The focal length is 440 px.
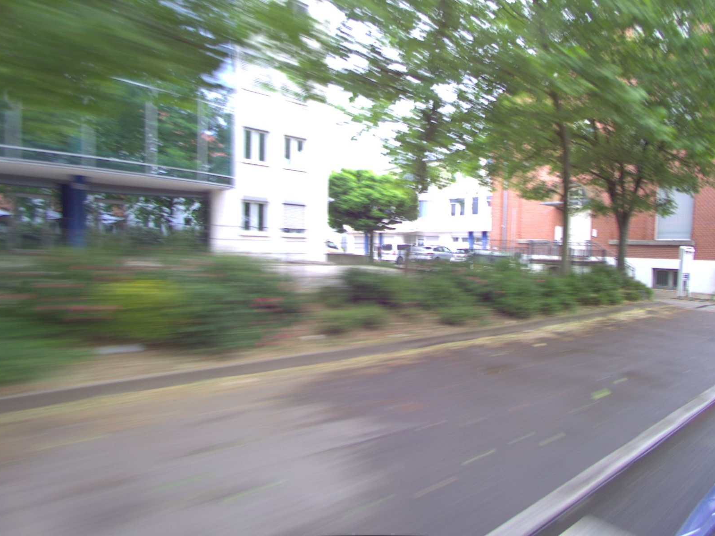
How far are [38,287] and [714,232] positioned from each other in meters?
22.3

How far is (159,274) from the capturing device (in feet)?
18.3

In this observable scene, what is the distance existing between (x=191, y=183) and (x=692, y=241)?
21.3m

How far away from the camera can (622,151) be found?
39.0ft

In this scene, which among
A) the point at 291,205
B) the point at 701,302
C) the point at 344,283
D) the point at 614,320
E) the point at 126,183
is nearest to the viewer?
the point at 344,283

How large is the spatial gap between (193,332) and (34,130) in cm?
513

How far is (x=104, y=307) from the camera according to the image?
15.7 ft

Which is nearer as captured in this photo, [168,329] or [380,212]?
[168,329]

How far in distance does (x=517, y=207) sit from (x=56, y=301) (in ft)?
77.9

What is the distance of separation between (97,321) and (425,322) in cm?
484

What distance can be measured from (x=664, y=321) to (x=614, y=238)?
1231 centimetres

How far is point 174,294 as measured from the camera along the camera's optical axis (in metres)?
5.06

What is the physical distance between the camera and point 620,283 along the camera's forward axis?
1370cm

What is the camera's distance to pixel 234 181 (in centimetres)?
1906

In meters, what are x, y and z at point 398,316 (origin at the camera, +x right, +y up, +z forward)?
(0.71, -0.81, 7.60)

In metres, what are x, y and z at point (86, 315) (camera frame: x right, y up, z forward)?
(-2.76, -0.46, 4.66)

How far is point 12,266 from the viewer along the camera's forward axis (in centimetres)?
480

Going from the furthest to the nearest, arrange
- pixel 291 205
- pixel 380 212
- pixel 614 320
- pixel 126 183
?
pixel 380 212 → pixel 291 205 → pixel 126 183 → pixel 614 320

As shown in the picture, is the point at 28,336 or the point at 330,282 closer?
the point at 28,336

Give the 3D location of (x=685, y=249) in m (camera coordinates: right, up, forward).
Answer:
(12.58, 0.68, 16.51)

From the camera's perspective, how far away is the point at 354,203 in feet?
81.6

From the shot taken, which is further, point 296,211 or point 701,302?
point 296,211

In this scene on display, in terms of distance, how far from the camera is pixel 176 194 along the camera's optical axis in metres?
20.6
